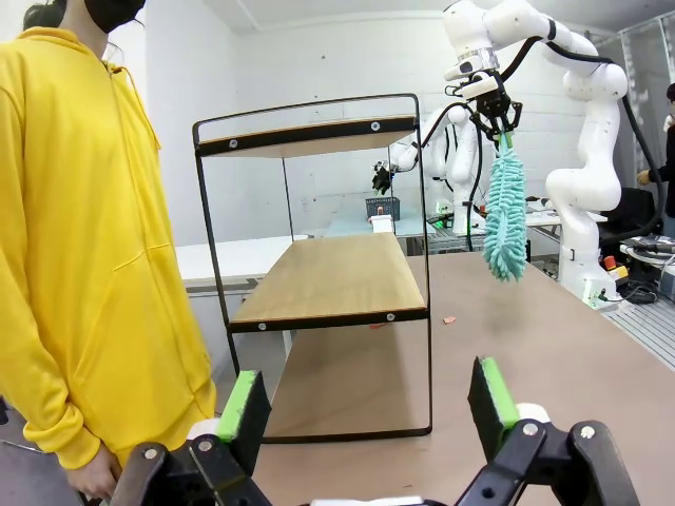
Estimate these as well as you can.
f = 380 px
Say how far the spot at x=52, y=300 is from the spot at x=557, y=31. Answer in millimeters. Roughly 1045 mm in a straight line.
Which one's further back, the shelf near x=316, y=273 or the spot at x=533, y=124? That would be the spot at x=533, y=124.
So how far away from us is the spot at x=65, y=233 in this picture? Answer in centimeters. Depth: 38.0 cm.
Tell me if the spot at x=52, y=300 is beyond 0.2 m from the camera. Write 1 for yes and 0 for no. 1
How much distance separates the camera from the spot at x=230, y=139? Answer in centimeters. Close to 32.8 cm.
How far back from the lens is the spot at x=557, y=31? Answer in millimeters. That's 645 mm.
